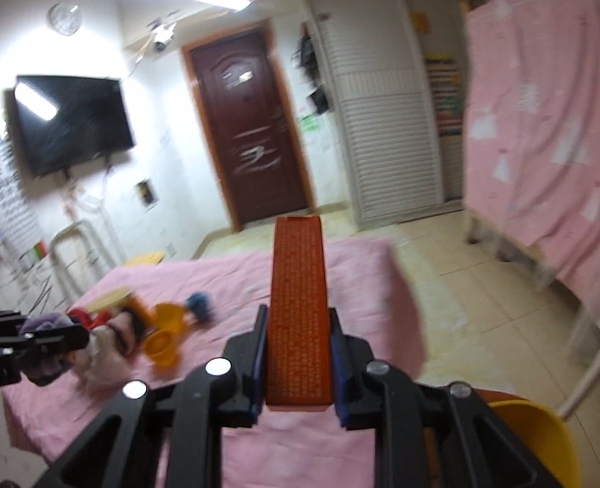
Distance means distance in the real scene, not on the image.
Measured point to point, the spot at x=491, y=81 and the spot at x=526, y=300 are 117.1 centimeters apart.
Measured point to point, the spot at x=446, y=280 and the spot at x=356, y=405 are 154.5 centimeters apart.
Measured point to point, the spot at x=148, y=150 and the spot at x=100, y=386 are 217.3 centimeters apart.
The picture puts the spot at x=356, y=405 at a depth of 6.5 centimeters.
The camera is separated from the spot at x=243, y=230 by 287.5 centimeters.
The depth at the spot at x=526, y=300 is 101.7 centimeters.
